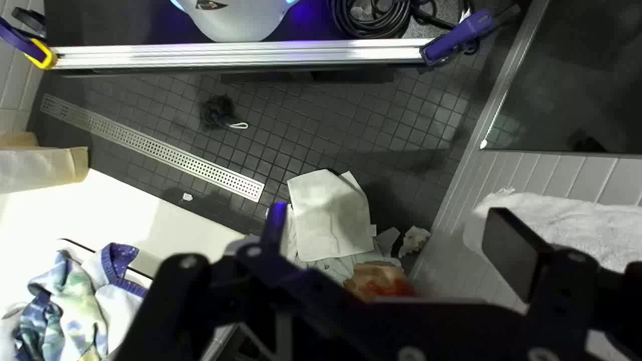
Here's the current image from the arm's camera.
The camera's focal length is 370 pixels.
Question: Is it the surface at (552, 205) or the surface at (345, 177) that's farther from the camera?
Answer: The surface at (345, 177) lies farther out.

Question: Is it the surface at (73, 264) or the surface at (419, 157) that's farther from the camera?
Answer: The surface at (419, 157) lies farther out.

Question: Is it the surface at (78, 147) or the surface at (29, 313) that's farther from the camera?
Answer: The surface at (78, 147) lies farther out.

